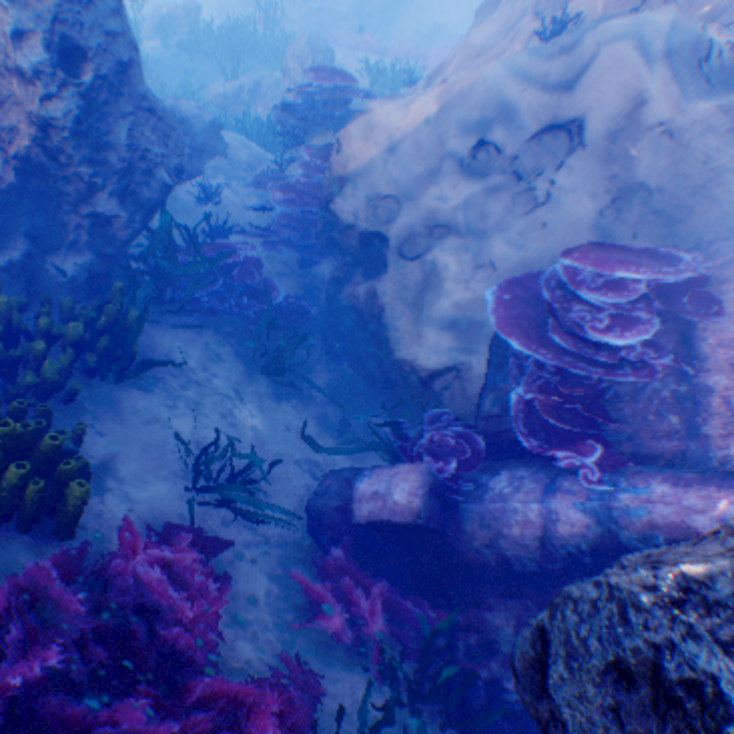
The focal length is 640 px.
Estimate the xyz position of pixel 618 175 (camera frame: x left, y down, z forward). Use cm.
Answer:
(-257, -198, 759)

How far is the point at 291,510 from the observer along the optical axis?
634 centimetres

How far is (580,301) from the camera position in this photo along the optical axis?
19.1 feet

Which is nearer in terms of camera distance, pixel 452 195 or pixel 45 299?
pixel 45 299

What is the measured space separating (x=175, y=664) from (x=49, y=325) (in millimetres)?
3733

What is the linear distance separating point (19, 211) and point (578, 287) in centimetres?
655

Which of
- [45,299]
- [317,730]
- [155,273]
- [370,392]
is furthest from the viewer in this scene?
[370,392]

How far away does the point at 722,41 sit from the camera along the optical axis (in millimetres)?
7917

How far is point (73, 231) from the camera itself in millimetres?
7603

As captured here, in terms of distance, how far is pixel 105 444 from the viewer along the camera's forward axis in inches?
237

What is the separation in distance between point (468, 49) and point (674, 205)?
6.14 meters

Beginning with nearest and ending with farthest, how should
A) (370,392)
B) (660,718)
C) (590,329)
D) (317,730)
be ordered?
(660,718), (317,730), (590,329), (370,392)

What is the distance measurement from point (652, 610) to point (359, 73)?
817 inches

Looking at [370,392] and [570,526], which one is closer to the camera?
[570,526]

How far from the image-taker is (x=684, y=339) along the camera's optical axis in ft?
19.0

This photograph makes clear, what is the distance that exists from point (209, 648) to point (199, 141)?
933 centimetres

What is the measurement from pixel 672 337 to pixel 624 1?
251 inches

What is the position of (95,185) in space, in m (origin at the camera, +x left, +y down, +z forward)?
(3.21, -2.12, 7.31)

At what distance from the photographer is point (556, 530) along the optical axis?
526 cm

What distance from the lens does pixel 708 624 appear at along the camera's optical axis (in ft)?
9.05

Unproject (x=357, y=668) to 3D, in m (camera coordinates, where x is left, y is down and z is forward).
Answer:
(0.10, 2.65, 5.46)

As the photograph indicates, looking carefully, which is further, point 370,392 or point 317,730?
point 370,392

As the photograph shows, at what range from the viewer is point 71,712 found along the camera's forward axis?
3.43 meters
